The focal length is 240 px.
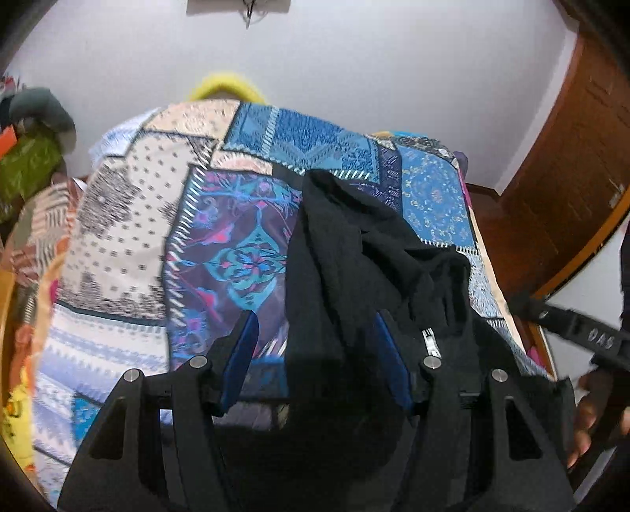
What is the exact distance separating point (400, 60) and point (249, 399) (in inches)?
49.46

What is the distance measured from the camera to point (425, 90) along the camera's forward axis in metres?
0.925

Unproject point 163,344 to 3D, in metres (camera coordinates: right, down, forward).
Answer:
(-0.150, 0.089, 0.193)

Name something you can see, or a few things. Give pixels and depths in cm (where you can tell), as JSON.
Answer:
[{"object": "black hooded jacket", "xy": [354, 256]}, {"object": "white wall", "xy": [354, 59], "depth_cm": 78.5}, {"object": "patchwork bedspread", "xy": [118, 236], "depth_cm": 19.5}]

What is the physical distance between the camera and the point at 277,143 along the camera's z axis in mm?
338

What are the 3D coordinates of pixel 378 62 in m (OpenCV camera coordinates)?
(0.280, -0.848, 0.800)

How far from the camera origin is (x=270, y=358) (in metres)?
0.168

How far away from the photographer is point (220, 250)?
22.7cm

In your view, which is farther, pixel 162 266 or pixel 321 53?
pixel 321 53

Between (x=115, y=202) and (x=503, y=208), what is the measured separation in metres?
2.237

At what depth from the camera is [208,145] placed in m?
0.277

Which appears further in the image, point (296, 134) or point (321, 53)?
point (321, 53)

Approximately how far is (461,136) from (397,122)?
0.483m

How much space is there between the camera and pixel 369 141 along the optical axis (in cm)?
36.8

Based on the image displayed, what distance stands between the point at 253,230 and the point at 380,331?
0.603 feet

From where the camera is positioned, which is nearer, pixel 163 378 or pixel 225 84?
pixel 163 378

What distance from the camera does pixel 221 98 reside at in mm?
819

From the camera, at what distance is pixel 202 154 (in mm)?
268
